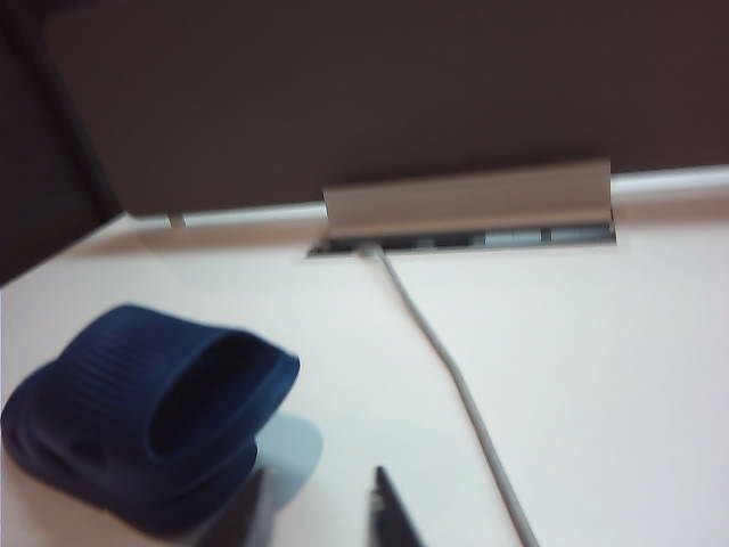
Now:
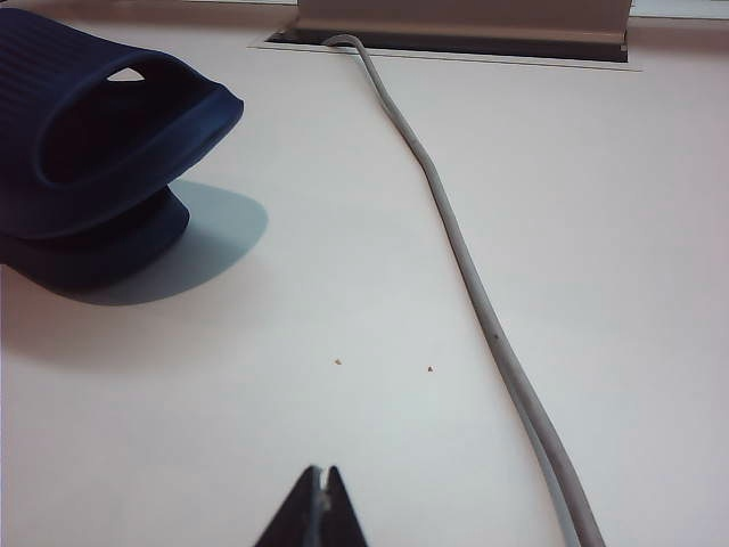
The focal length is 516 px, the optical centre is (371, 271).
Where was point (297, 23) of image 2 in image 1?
[329, 233]
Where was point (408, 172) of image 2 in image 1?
[440, 377]
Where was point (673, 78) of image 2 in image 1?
[662, 253]
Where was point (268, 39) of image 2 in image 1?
[306, 254]
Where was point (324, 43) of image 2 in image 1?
[353, 254]
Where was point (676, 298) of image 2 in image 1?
[695, 490]
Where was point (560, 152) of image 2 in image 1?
[571, 342]
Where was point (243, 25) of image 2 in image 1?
[284, 242]
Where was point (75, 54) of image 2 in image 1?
[170, 341]
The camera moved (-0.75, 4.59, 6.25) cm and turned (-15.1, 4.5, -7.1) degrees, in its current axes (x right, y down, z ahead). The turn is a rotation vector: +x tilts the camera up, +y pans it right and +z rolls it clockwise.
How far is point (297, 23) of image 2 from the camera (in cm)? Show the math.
Match in image 1: (329, 233)
Lens distortion: small
Corrected for the turn = (329, 233) rotated by (15.1, -4.5, 7.1) degrees = (298, 81)
Shift in y = 81 − 23 = 58 px
Pixels from centre = 81 − 271 = -190 px
Depth = (focal length × move down − pixels from centre × move ahead) / shift = (516 × 4.59 − (-190) × 6.25) / 58 = (2368.44 − (-1187.5)) / 58 = 3555.94 / 58 = 61.3 cm
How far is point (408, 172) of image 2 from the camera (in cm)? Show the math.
Match in image 1: (440, 377)
Lens distortion: small
Corrected for the turn = (440, 377) rotated by (15.1, -4.5, 7.1) degrees = (393, 245)
Shift in y = 245 − 172 = 73 px
Pixels from centre = 245 − 271 = -26 px
Depth = (focal length × move down − pixels from centre × move ahead) / shift = (516 × 4.59 − (-26) × 6.25) / 73 = (2368.44 − (-162.5)) / 73 = 2530.94 / 73 = 34.7 cm
